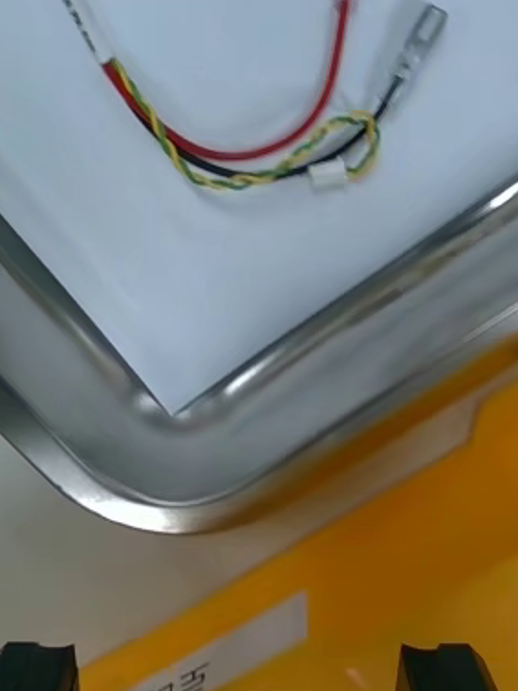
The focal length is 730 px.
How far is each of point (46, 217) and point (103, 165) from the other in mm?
20

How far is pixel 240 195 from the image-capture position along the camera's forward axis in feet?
0.571

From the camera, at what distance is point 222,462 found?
18.1 cm

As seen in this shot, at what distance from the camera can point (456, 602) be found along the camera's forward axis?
0.455ft

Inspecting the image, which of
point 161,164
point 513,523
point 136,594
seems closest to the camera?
point 513,523

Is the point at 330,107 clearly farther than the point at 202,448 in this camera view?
No

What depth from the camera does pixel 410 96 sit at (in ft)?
0.540

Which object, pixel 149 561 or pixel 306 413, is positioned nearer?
pixel 306 413

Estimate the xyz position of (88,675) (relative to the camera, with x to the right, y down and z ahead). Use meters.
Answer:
(-0.052, 0.100, 0.222)

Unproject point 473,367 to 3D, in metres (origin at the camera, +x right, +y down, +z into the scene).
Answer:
(0.048, 0.005, 0.164)

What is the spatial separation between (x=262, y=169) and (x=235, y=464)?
0.236 ft

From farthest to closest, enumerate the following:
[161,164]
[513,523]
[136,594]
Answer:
[136,594] → [161,164] → [513,523]

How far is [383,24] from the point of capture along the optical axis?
15.9cm

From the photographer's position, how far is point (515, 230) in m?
0.168

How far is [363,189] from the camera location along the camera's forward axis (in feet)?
0.569

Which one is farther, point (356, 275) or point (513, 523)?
point (356, 275)

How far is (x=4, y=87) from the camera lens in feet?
0.541

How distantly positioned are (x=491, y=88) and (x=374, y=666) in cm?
12.7

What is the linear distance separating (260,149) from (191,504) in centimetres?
8.7

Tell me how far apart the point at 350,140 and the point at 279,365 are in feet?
0.193

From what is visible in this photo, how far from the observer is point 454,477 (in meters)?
0.188

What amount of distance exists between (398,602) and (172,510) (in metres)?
0.057

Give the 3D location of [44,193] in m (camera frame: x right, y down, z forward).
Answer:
(-0.053, -0.037, 0.175)
